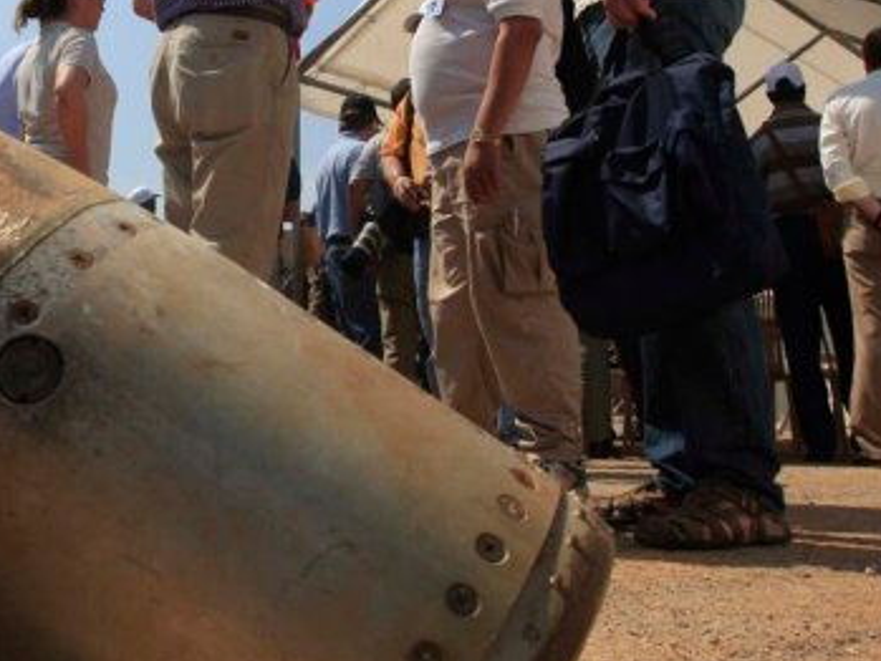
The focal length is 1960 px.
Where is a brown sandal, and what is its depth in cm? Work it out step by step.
Position in the image: (713, 523)
Endpoints: (634, 528), (783, 518)
Span in pixels = √((783 - 634)² + (528 - 518)²) = 149 px
True span ≈ 30.9 cm
Distance = focal length × true span / span in pixels = 1960 × 30.9 / 149 = 406.5 cm
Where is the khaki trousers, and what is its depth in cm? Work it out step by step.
Position in the image: (503, 304)
Endpoints: (460, 147), (538, 455)
Span in pixels = √((538 - 460)² + (455 - 147)²) = 318 px
True span ≈ 71.2 cm
Distance = focal length × true span / span in pixels = 1960 × 71.2 / 318 = 438.8 cm
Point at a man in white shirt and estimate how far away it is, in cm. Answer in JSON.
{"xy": [493, 147], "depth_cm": 434.6}
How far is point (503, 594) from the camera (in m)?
2.270
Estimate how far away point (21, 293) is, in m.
2.331
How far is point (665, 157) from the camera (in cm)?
377.5
